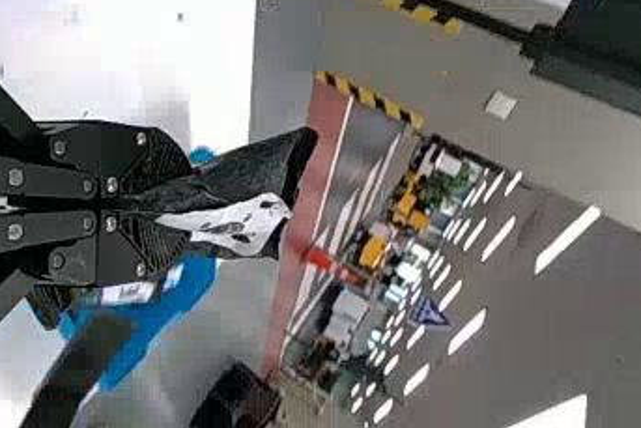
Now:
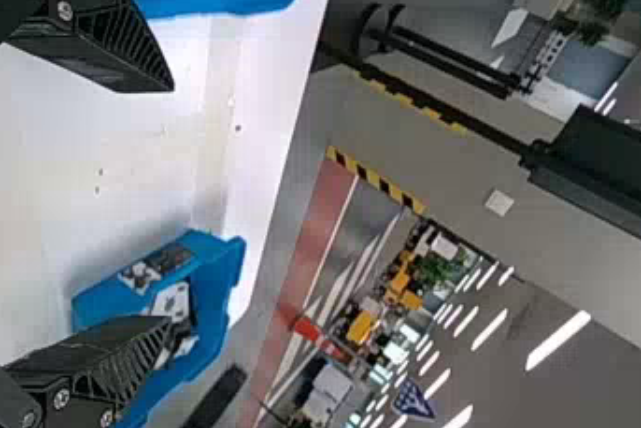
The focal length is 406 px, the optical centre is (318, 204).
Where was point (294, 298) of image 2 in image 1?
[302, 229]
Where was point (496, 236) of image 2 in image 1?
[499, 141]
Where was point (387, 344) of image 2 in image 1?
[400, 264]
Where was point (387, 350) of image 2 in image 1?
[400, 270]
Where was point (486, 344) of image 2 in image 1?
[496, 253]
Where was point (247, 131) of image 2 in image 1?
[192, 19]
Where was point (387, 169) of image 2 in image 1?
[381, 84]
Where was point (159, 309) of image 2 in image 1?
hidden
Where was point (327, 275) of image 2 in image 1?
[333, 204]
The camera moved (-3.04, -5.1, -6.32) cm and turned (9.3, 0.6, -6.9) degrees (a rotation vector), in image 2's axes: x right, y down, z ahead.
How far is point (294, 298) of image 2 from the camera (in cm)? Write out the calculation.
In image 1: (302, 229)
Lens distortion: small
With the camera's turn undone = (302, 229) rotated by (-9.3, -0.6, 6.9) degrees = (290, 294)
Shift in x = 290 - 294 = -4 px, too small to triangulate
Depth ≈ 448.1 cm
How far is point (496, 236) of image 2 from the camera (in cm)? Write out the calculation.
In image 1: (499, 141)
Lens distortion: small
With the camera's turn undone = (499, 141) rotated by (-9.3, -0.6, 6.9) degrees = (495, 229)
Shift in y = 229 - 236 = -7 px, too small to triangulate
Depth ≈ 243.5 cm
